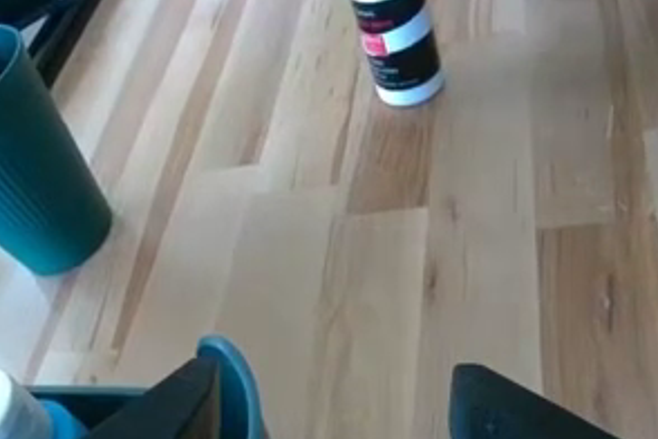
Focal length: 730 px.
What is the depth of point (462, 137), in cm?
33.9
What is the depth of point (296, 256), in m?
0.328
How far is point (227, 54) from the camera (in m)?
0.459
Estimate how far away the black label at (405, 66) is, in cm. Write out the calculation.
True span: about 3.3 cm
Edge pixels: (374, 79), (438, 53)
Span in pixels = sqrt((438 - 374)^2 + (79 - 53)^2) = 69 px
Distance from the camera = focal length * true span / span in pixels = 730 * 3.3 / 69 = 34.9 cm
